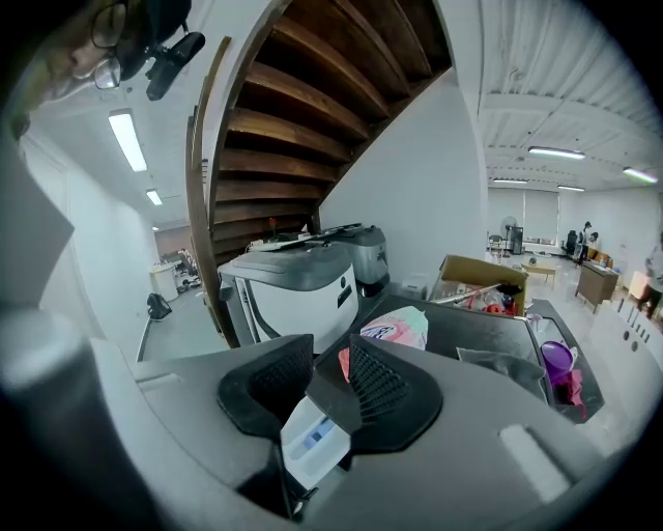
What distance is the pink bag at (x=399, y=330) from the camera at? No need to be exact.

It's 0.32 metres away.

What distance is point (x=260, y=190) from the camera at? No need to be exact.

It's 1.23 metres away.

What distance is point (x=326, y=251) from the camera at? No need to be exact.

It's 0.65 metres away.

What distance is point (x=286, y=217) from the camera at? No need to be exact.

It's 1.87 metres away.

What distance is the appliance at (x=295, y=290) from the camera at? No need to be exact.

It's 0.52 metres away.

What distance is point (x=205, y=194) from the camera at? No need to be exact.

It's 1.02 metres away.

